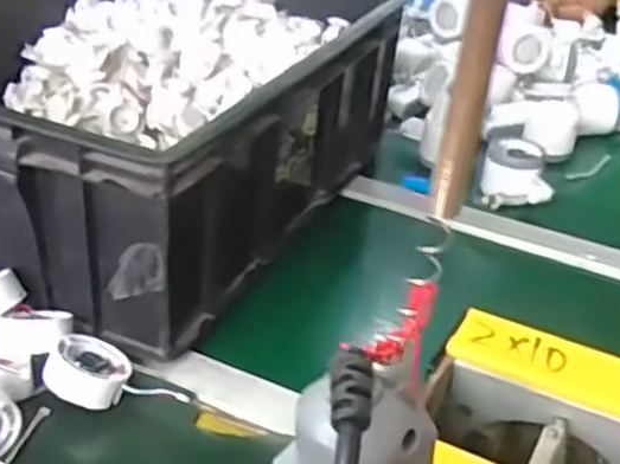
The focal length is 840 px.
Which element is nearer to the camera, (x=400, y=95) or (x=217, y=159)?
(x=217, y=159)

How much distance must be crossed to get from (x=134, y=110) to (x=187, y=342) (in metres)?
0.270

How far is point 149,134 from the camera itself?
786 mm

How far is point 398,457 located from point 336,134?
617mm

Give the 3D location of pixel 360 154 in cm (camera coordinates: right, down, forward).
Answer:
(5.4, -8.2, 90.2)

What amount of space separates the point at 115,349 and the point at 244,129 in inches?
7.17

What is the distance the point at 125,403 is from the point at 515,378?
289 millimetres

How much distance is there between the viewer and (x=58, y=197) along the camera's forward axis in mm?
570

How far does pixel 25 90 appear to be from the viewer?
812 millimetres

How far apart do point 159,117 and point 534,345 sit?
481 mm

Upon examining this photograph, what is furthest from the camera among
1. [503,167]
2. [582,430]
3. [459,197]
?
[503,167]

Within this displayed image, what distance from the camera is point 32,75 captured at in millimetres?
818

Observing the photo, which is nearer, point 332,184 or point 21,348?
point 21,348

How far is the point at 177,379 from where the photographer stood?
0.596m

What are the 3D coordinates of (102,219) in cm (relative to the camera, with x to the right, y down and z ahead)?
(-14.0, -0.8, 55.9)

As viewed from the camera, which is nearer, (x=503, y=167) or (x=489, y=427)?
(x=489, y=427)

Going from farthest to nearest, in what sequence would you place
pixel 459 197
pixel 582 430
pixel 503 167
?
pixel 503 167
pixel 582 430
pixel 459 197

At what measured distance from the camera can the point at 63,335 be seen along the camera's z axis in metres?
0.570

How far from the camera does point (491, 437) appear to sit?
0.427 m

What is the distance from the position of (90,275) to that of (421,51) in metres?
0.665

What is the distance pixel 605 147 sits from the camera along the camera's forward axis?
3.405 ft

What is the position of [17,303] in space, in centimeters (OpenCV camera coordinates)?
(-21.8, 5.3, 61.2)

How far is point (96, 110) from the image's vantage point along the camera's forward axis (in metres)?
0.789
